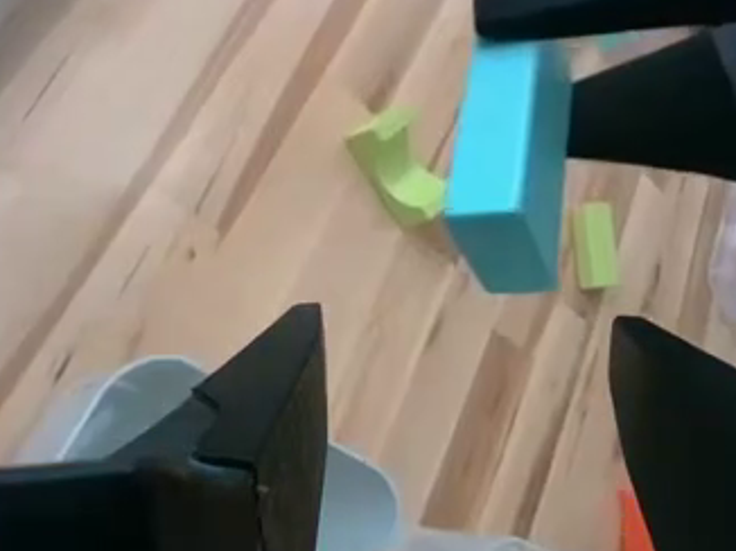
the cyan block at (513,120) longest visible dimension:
4.9cm.
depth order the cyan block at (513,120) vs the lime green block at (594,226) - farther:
The lime green block.
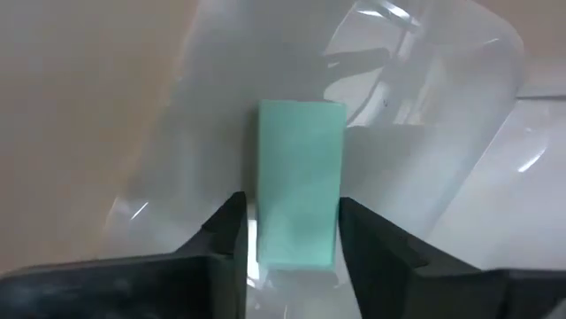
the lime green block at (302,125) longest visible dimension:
6.1cm.
